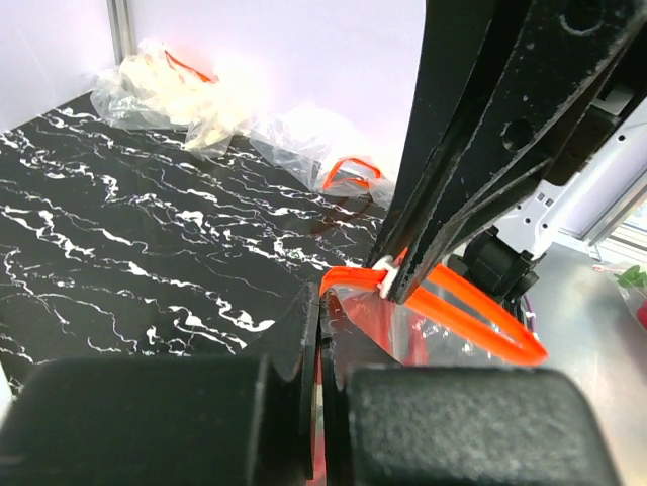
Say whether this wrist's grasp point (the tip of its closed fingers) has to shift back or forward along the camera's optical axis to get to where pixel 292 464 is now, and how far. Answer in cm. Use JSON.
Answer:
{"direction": "back", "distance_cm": 8.3}

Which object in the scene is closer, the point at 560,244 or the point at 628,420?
the point at 628,420

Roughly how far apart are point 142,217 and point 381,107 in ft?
1.504

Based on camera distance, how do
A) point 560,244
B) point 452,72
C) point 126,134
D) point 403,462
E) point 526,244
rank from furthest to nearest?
point 560,244 > point 126,134 > point 526,244 > point 452,72 > point 403,462

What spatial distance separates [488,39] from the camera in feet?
0.344

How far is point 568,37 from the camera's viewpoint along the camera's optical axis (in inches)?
3.54

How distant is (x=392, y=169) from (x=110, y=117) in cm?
51.5

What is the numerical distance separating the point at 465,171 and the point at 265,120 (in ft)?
2.129

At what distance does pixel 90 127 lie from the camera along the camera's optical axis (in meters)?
0.697

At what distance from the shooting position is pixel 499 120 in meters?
0.112

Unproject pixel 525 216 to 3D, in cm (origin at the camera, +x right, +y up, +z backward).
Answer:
(22.8, 3.5, -44.6)

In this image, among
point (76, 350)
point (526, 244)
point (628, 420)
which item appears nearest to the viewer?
point (76, 350)

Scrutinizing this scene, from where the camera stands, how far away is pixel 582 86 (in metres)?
0.095

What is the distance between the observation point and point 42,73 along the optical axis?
670mm

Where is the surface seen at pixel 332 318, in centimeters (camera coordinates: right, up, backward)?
(0.2, -2.0, -11.1)

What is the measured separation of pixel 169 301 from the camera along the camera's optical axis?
1.599 ft

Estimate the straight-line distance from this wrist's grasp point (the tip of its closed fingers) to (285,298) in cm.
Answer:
38.8

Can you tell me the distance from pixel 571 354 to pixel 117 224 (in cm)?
67.9

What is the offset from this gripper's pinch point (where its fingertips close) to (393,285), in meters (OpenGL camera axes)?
(0.029, 0.004, -0.007)

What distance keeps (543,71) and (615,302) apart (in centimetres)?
74.1

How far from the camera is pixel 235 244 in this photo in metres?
0.577

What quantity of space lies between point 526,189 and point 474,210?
38 mm

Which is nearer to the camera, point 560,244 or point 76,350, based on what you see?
point 76,350

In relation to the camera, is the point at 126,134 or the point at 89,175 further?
the point at 126,134

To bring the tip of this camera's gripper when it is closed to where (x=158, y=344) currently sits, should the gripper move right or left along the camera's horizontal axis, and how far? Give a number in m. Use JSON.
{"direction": "left", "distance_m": 0.188}

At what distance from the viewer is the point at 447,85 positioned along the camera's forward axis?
0.118 meters

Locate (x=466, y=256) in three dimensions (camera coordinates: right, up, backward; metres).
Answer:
(0.186, -0.013, -0.518)
